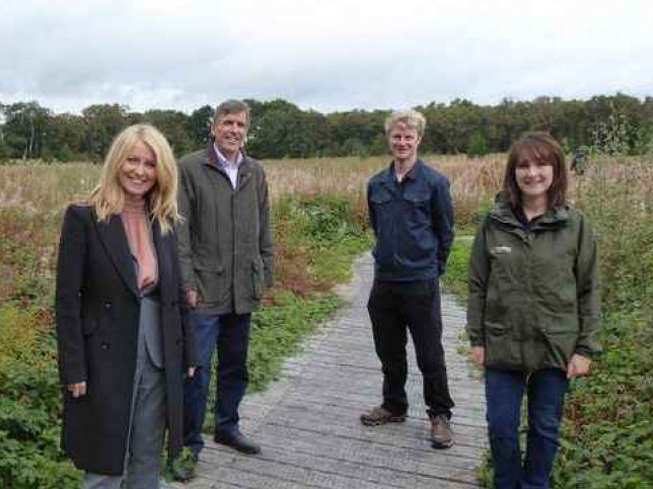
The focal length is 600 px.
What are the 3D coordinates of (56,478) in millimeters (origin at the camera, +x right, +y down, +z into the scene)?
(-1581, 1373, 3389)

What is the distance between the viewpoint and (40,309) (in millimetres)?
5422

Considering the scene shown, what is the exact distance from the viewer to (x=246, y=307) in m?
3.84

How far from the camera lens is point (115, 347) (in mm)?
2358

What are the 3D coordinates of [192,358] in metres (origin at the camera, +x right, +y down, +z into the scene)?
(-0.64, 0.54, 2.82)

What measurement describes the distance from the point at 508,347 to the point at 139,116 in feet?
186

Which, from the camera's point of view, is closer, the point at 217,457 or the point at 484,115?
the point at 217,457

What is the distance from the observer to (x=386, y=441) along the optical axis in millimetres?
4336

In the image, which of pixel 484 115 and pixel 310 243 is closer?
pixel 310 243

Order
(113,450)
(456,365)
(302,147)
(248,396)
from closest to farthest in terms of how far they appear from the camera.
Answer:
1. (113,450)
2. (248,396)
3. (456,365)
4. (302,147)

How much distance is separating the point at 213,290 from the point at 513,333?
173cm

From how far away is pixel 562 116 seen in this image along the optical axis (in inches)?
2290

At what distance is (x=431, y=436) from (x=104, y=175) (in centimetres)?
302

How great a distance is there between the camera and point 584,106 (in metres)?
56.9

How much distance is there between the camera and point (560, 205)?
127 inches

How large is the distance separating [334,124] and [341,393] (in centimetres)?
6167

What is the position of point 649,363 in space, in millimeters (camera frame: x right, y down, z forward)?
(2318, 867, 4660)

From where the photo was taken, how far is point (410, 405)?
5.10m

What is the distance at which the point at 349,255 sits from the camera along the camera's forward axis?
485 inches

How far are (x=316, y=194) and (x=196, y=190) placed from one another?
37.5ft

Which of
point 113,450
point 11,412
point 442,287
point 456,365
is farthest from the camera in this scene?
point 442,287

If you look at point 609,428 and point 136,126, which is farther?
point 609,428

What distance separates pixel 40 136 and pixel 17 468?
2427 inches
